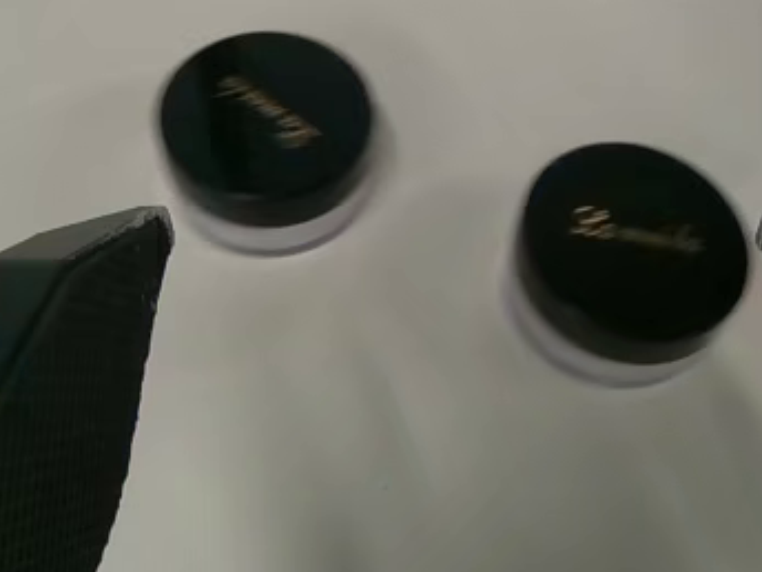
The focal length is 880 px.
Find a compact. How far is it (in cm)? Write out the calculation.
Pixel: (266, 114)
Endpoints: (266, 32), (266, 253)
Size in the image = 253 - 32 = 221 px
True size ~ 5.7 cm
Depth = focal length * true size / size in the image = 880 * 5.7 / 221 = 22.7 cm
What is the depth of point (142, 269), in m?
0.093
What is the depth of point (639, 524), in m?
0.177
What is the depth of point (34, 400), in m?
0.066
